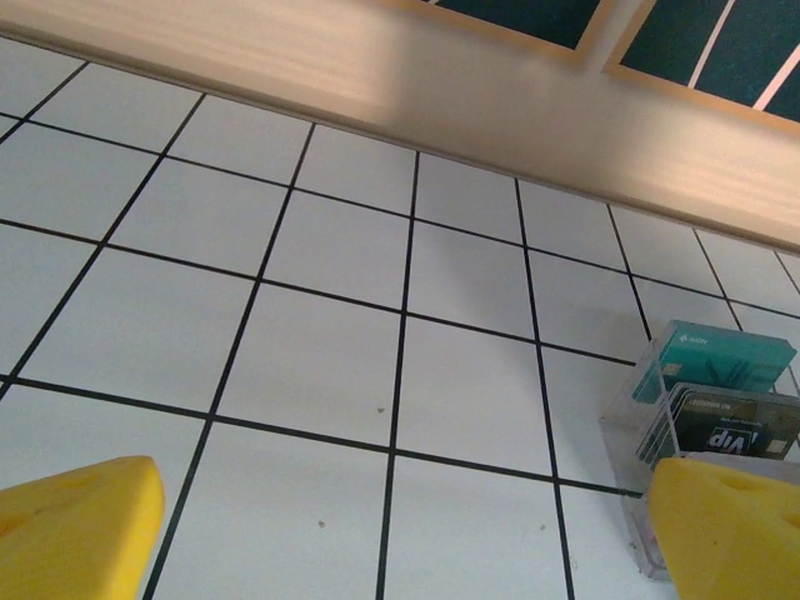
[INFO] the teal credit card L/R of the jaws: right
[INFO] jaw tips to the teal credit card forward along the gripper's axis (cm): 17.8
